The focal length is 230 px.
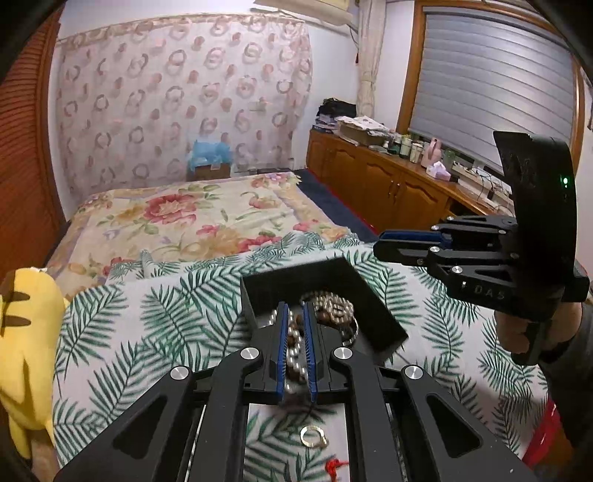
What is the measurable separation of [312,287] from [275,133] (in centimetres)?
199.7

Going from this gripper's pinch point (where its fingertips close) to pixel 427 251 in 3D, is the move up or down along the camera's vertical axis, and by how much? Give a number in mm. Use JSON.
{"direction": "up", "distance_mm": 35}

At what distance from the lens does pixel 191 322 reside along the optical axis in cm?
23.3

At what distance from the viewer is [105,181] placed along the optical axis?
1.374 meters

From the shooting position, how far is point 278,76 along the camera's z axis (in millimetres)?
1573

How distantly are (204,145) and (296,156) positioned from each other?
0.937 m

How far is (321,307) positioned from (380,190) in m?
1.468

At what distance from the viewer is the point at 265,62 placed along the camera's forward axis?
144.6 cm

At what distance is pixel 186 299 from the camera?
0.840 ft

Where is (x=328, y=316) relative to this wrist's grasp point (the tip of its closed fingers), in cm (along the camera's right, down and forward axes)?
(3.6, 3.6, 11.6)

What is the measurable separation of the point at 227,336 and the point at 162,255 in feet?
2.026

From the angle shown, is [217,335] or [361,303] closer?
[217,335]

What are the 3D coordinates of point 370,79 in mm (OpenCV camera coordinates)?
(686, -1588, 1572)

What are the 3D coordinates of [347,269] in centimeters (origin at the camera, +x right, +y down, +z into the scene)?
(6.1, 2.0, 26.6)

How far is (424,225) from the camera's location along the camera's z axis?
124.7cm

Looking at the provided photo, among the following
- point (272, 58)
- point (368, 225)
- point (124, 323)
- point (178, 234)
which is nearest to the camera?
point (124, 323)

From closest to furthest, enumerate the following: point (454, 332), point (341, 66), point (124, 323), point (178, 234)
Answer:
point (124, 323), point (454, 332), point (178, 234), point (341, 66)

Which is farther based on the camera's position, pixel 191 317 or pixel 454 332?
pixel 454 332

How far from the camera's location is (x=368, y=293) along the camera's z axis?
0.238m

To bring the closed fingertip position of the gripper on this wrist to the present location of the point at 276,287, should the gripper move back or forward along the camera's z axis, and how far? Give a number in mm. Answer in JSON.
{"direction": "forward", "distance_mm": 118}

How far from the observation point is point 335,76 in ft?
5.732

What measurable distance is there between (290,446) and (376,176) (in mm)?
1653

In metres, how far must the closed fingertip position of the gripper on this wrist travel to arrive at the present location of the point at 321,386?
0.065

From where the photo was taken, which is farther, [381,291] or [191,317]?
[381,291]

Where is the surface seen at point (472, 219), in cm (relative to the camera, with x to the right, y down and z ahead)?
(16.3, -3.0, 16.3)

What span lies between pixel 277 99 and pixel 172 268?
1785 millimetres

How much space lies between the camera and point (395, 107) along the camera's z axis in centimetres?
158.6
